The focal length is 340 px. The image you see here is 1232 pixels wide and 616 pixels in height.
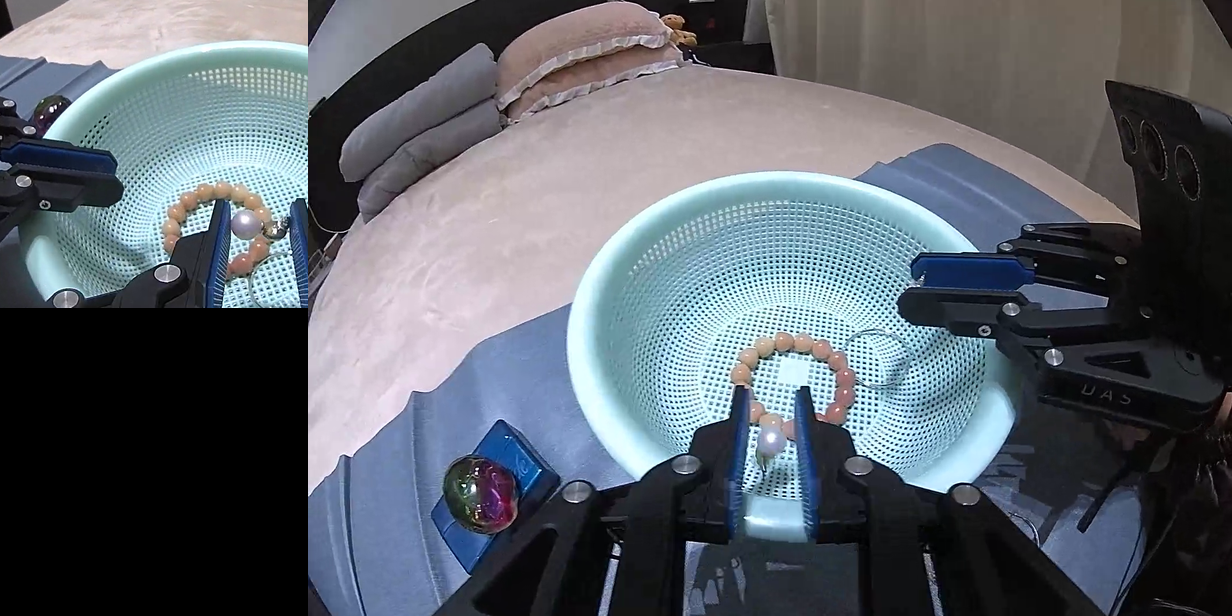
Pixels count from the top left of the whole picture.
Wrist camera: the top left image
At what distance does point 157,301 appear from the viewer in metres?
0.07

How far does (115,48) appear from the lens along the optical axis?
47.6 cm

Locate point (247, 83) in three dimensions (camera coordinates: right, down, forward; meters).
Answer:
(0.062, -0.048, 0.217)

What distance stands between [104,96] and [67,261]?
0.345 feet

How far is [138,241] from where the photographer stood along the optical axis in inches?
7.91

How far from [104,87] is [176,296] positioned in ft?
0.51

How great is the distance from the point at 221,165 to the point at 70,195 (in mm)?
120

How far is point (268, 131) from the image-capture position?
0.729 ft

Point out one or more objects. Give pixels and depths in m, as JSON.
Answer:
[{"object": "pearl earring", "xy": [247, 226], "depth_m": 0.135}]

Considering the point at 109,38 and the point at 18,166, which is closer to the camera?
the point at 18,166

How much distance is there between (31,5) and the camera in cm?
172.9

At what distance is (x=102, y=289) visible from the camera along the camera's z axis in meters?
0.15

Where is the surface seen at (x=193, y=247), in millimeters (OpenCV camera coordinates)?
(10, 27, 94)

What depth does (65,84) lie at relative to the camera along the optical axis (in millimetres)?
423

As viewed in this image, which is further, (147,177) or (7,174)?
(147,177)

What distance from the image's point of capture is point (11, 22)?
1.67 m

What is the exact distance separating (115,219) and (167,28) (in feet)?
1.19

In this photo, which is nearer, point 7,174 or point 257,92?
point 7,174
